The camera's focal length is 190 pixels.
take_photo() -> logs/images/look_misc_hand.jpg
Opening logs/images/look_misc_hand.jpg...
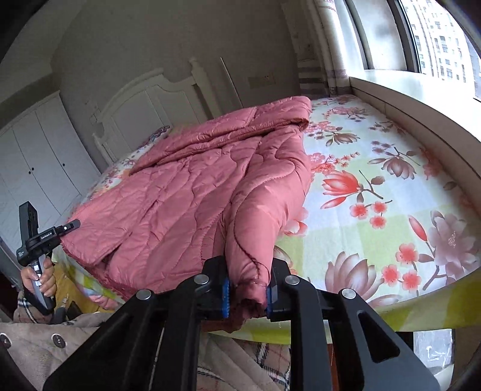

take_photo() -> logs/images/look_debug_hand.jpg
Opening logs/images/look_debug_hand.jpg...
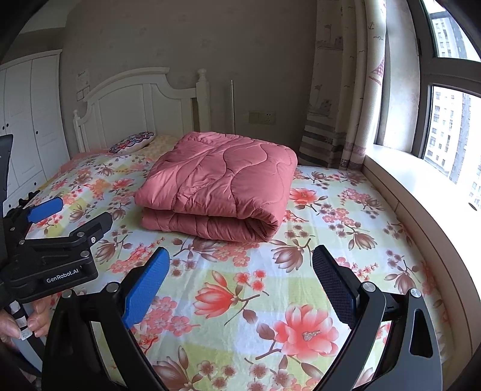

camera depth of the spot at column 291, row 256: 26.2 cm
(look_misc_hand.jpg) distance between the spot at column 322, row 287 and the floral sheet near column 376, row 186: 13.4 cm
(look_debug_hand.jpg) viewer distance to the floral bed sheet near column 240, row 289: 21.7 cm
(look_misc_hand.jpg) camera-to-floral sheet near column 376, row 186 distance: 17.3 cm
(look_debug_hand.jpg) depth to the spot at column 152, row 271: 8.4 cm
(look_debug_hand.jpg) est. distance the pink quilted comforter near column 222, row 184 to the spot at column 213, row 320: 18.4 cm
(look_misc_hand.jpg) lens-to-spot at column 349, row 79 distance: 42.9 cm
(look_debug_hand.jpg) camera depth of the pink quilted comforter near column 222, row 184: 26.6 cm
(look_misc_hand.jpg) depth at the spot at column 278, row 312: 6.6 cm
